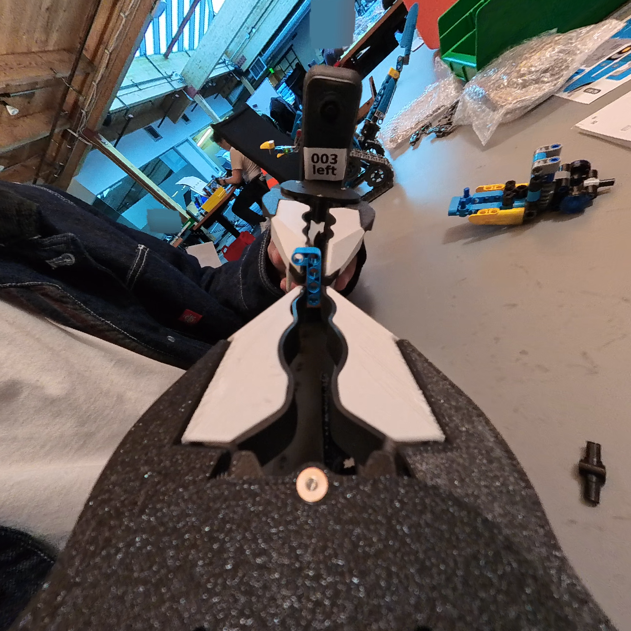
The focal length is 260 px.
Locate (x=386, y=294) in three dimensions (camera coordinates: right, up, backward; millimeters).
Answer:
(74, 22, -277)

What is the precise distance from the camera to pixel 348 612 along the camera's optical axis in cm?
3.8

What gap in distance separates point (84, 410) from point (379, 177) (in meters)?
0.477

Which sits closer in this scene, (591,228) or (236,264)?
(591,228)

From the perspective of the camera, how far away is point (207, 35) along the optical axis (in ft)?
16.253

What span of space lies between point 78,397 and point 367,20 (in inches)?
138.87

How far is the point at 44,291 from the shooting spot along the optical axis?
9.55 inches

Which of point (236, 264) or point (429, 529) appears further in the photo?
point (236, 264)

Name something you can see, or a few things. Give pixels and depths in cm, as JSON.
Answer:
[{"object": "green bin", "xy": [512, 31], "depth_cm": 33.1}, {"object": "dark denim sleeve", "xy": [218, 273], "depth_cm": 41.6}, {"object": "black pin", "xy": [592, 476], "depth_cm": 11.4}, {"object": "part-built model", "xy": [532, 194], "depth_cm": 19.8}]

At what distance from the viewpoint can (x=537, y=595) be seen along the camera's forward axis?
39 mm

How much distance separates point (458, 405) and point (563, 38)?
41.8 centimetres

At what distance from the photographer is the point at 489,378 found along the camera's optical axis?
16.7 cm

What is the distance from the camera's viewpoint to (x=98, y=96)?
4.225 metres

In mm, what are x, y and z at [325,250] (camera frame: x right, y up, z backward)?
(6, 38, -156)

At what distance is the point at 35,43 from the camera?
3.309 m

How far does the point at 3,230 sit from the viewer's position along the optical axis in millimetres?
245

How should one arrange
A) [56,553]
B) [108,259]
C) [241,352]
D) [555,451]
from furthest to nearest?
[108,259], [56,553], [555,451], [241,352]

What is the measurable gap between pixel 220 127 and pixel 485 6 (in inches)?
40.69
